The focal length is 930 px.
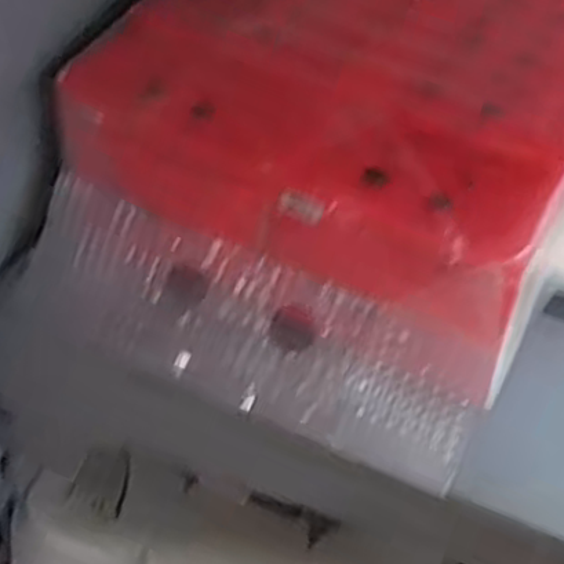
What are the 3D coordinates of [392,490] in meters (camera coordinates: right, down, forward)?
(0.062, 0.117, 0.539)

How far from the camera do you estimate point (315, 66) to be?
1.277 feet

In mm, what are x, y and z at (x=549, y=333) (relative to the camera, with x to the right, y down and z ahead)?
(114, 22, 402)

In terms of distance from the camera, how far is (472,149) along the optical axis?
0.35m

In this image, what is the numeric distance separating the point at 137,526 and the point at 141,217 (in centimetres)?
21.2

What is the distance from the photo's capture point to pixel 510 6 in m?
0.44

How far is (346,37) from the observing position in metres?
0.41

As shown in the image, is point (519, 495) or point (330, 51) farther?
point (330, 51)

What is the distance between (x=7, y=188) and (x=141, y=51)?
82mm

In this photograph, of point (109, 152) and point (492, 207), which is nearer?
point (492, 207)

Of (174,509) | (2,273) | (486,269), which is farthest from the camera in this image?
(174,509)

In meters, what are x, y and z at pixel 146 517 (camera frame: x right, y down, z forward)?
(-0.075, 0.131, 0.531)

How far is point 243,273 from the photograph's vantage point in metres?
0.38

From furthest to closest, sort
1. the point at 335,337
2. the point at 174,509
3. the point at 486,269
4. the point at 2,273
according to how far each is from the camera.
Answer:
the point at 174,509, the point at 2,273, the point at 335,337, the point at 486,269

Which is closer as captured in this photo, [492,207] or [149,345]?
[492,207]

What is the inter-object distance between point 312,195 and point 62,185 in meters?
0.12

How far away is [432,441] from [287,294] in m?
0.08

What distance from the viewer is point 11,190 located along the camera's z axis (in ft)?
1.32

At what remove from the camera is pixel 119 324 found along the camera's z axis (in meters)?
0.40

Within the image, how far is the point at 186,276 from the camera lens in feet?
1.26

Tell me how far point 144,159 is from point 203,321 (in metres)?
0.07

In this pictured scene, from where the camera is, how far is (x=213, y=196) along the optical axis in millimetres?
375

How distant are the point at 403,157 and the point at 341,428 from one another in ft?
0.35
